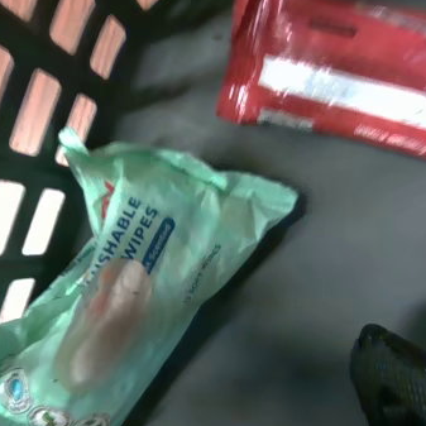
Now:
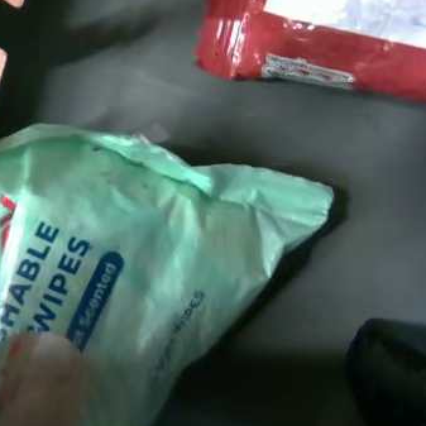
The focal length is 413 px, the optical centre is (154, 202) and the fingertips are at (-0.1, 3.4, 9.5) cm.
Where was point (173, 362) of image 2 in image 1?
[199, 289]
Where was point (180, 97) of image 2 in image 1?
[204, 134]
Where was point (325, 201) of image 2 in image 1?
[292, 199]
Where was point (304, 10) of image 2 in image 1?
[281, 84]
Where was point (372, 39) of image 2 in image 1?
[320, 102]
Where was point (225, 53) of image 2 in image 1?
[234, 108]
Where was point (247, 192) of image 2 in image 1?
[246, 191]
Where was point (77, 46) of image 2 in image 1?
[138, 101]
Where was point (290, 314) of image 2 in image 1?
[270, 275]
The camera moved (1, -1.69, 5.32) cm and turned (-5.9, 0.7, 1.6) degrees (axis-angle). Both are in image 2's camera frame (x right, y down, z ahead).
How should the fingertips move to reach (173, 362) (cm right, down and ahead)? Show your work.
In image 1: (199, 289)
Lens distortion: small
With the camera's turn undone = (199, 289) rotated by (5.9, -0.7, -1.6) degrees = (195, 244)
Disparity in y = 244 - 362 = -118 px
Pixels from centre = 244 - 202 = 42 px
Depth = (focal length * move down - pixels from centre * move ahead) / disparity = (413 * (-1.69) - 42 * 5.32) / (-118) = (-697.97 - 223.44) / (-118) = -921.41 / (-118) = 7.8 cm
Right of the camera = (x - centre x) * depth / focal length = (173 - 154) * 7.8 / 413 = 0.4 cm
Down from the camera = (y - centre y) * depth / focal length = (362 - 202) * 7.8 / 413 = 3.0 cm
From the fingertips = (right, down, depth) - fingertips = (0.4, 3.0, 7.8) - (-0.1, 3.4, 9.5) = (0.5, -0.4, -1.7) cm
Between the fingers? maybe
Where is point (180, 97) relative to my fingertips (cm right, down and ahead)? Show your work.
In image 1: (204, 134)
Lens distortion: small
With the camera's turn undone = (204, 134) rotated by (5.9, -0.7, -1.6) degrees = (197, 88)
Disparity in x = 197 - 180 = 17 px
Pixels from centre = 197 - 154 = 43 px
Depth = (focal length * move right - pixels from centre * move ahead) / disparity = (413 * 1 - 43 * 5.32) / 17 = (413 - 228.76) / 17 = 184.24 / 17 = 10.8 cm
Right of the camera = (x - centre x) * depth / focal length = (180 - 154) * 10.8 / 413 = 0.7 cm
Down from the camera = (y - centre y) * depth / focal length = (97 - 202) * 10.8 / 413 = -2.7 cm
From the fingertips = (right, down, depth) - fingertips = (0.7, -2.7, 10.8) - (-0.1, 3.4, 9.5) = (0.8, -6.1, 1.3) cm
Between the fingers? no
